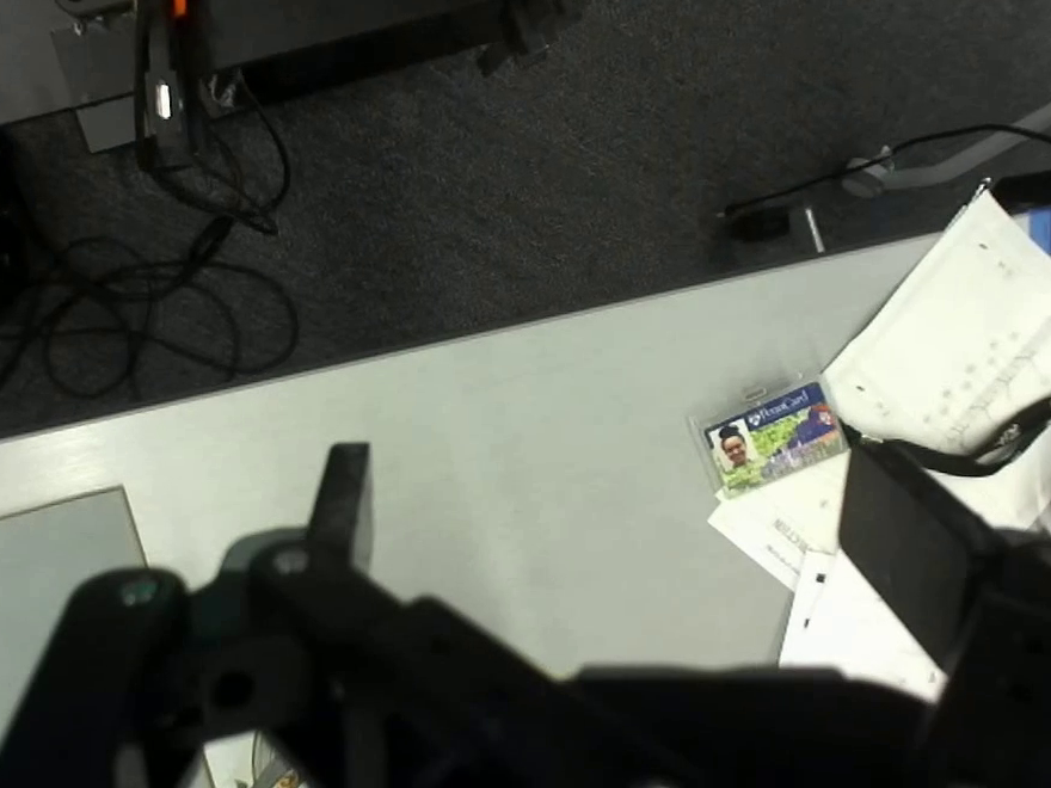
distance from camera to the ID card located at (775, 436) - 606 millimeters
